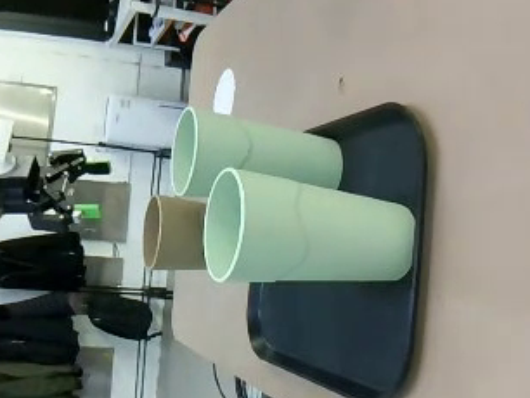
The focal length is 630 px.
object length the mint cup near (x=271, y=227)	17.2 centimeters
the tan cup near (x=175, y=222) to the mint cup near (x=271, y=227) dist	23.4 centimeters
object width the mint cup near (x=271, y=227)	7.1 centimeters
